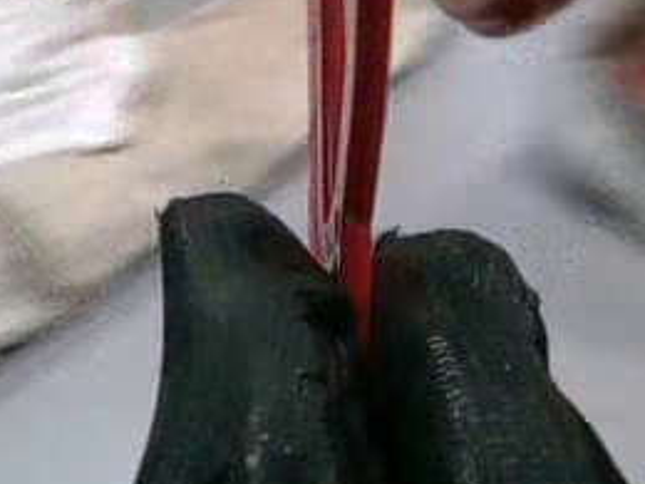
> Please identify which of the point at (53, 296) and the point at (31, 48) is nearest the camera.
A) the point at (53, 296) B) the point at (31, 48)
A
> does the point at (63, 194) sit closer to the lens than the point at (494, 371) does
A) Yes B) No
B
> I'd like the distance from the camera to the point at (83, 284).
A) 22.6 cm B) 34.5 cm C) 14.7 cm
B
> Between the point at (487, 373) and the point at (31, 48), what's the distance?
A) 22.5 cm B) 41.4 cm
B
